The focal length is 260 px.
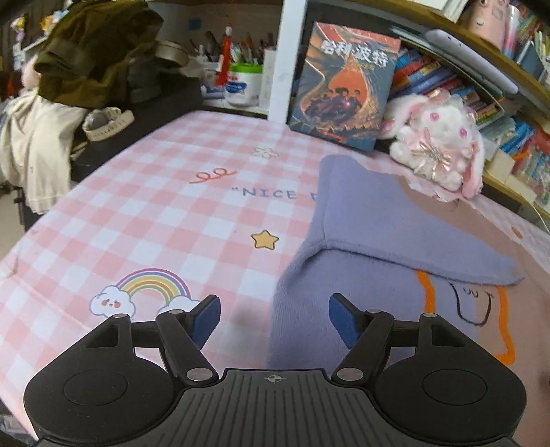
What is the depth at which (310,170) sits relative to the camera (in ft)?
1.19

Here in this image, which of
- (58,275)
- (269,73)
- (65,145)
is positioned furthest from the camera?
(269,73)

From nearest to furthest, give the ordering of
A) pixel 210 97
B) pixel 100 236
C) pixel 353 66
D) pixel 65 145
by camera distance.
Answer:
pixel 100 236
pixel 65 145
pixel 353 66
pixel 210 97

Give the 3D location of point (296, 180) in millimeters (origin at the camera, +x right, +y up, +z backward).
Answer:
(28, 75, -334)

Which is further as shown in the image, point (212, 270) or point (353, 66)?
point (353, 66)

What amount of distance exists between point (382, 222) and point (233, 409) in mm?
262

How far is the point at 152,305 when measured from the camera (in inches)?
6.93

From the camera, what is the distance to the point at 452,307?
201 millimetres

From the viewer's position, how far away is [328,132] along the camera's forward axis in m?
0.44

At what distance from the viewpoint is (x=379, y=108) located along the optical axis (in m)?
0.38

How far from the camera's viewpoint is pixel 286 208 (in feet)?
0.94

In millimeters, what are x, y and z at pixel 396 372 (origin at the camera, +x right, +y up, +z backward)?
(32, -36, -57)

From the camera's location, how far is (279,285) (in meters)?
0.20

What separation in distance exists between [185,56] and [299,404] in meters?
0.69

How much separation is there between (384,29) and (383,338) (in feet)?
2.09

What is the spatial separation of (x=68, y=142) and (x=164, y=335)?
41.3cm

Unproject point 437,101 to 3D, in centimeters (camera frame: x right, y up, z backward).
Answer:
(29.1, 24.3, -34.7)

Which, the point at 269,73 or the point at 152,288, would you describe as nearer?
the point at 152,288

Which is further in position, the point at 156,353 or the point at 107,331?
the point at 156,353

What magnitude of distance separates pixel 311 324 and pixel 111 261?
0.18m

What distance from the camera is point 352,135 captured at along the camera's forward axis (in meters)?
0.42

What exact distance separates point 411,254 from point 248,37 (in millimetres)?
683

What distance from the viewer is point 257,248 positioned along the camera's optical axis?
23.7 cm
